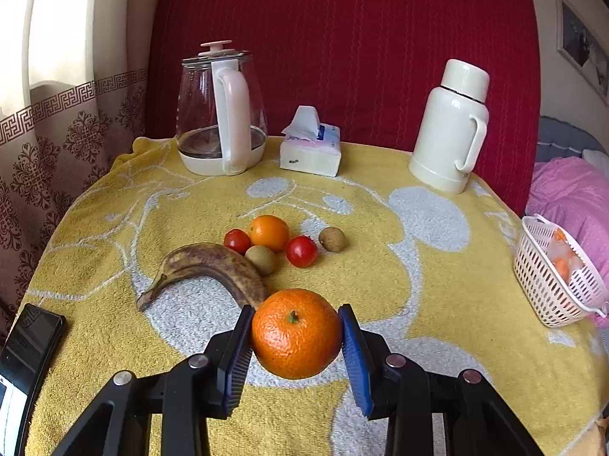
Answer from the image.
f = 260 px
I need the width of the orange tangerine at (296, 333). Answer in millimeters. 37 mm
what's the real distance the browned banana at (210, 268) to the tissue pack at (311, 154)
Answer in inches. 9.7 in
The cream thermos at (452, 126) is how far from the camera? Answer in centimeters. 34.7 cm
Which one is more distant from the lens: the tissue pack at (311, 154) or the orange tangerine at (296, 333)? the tissue pack
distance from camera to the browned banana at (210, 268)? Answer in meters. 0.217 m
